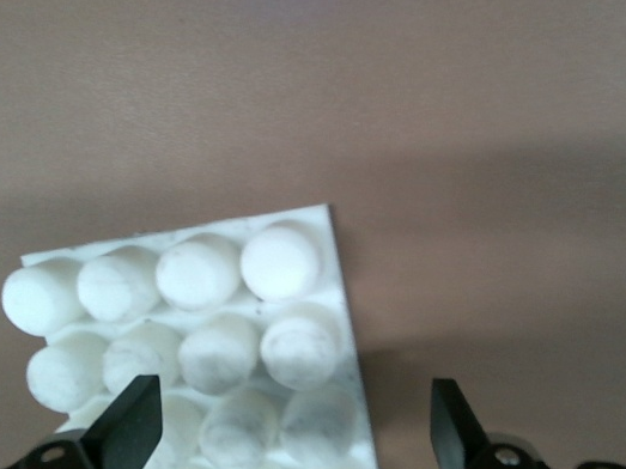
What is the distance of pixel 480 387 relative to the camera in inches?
6.90

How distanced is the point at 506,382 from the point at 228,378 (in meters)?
0.10

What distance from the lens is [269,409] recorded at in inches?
7.42

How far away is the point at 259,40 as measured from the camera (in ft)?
0.53

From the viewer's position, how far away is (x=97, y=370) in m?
0.19

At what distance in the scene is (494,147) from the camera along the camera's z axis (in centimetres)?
15.6

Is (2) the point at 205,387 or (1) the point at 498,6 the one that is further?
(2) the point at 205,387

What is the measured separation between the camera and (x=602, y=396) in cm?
16.7

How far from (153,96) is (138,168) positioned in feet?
0.09

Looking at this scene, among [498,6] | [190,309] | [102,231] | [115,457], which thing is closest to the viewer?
[115,457]

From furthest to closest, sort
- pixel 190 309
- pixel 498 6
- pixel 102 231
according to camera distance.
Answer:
pixel 102 231 → pixel 190 309 → pixel 498 6

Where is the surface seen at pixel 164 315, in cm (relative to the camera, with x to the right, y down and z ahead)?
(-5.9, 3.2, 18.9)

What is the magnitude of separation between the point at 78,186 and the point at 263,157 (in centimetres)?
7.7

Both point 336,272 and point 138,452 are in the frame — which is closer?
point 138,452

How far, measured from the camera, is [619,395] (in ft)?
0.55

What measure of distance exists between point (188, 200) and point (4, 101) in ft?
0.27

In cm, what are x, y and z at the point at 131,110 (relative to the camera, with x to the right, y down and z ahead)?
(-6.9, -4.7, 17.6)

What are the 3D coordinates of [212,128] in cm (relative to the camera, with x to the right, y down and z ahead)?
(-3.7, -3.9, 17.2)

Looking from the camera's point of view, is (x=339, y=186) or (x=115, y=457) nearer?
(x=115, y=457)

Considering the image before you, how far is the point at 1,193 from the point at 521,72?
0.672 ft

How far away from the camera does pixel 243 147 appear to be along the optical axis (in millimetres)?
171

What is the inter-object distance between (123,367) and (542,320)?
15.6 centimetres

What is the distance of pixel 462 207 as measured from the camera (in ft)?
0.53
